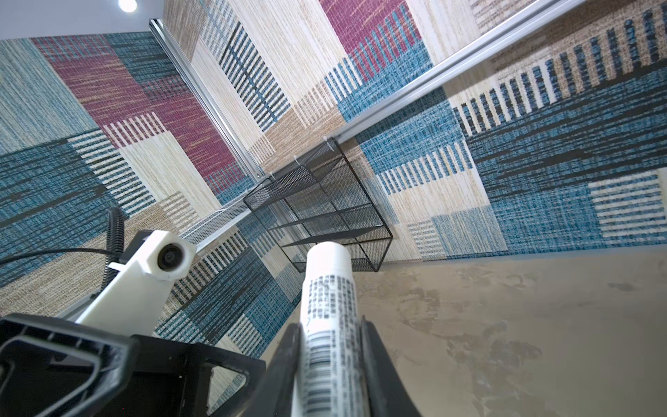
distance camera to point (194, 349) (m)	0.184
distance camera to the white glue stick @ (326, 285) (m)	0.096
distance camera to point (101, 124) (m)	0.587
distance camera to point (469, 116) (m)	0.438
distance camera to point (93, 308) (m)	0.142
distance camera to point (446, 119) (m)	0.460
